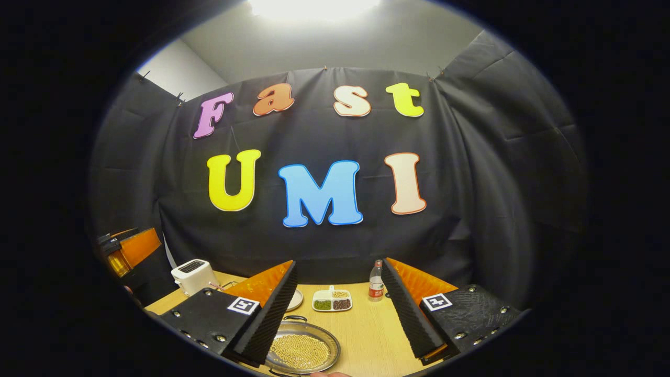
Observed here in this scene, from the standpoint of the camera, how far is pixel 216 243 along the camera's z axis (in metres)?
0.66

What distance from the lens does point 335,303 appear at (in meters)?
0.53

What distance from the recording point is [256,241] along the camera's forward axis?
682mm

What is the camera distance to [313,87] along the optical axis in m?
0.71

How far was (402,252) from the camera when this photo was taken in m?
0.70

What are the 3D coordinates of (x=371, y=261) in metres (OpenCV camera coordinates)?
(0.164, 0.358, 0.699)

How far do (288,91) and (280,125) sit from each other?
0.805ft

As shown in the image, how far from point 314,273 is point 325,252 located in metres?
0.14

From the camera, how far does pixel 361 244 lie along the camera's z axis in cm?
69.9

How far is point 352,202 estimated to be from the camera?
0.70 metres

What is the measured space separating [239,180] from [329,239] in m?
0.50

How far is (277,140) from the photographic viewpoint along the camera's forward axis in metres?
0.70

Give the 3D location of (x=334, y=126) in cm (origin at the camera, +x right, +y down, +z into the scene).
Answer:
(-0.8, -33.7, 70.9)

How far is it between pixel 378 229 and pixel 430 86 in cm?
104.8

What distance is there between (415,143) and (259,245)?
92.0 centimetres

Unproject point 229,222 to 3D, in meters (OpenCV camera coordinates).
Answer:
(-0.510, 0.161, 0.673)

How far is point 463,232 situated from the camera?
0.66 m

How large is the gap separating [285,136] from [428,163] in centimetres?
69.2
